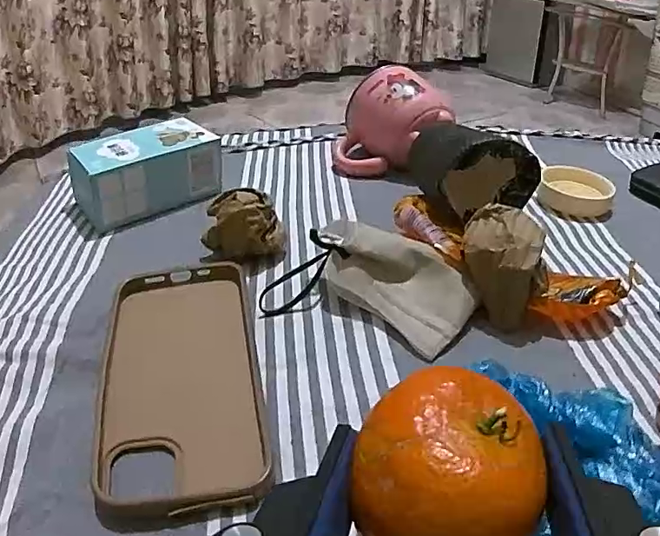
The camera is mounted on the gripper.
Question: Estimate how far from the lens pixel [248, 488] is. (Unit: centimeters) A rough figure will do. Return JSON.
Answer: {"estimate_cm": 18}

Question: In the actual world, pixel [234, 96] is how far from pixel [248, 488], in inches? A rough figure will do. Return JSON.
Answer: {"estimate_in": 97}

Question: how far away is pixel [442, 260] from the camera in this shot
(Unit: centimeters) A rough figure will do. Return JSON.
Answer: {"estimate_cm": 28}

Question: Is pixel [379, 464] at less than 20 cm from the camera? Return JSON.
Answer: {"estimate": true}

